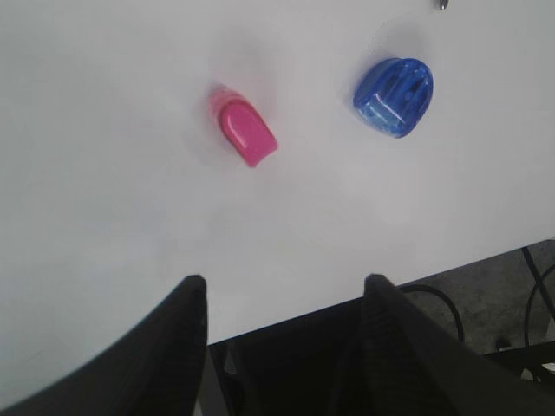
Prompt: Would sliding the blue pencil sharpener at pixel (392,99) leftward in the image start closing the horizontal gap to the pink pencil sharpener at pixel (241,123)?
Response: yes

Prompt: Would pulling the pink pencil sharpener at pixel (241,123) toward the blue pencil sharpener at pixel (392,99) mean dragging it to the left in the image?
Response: no

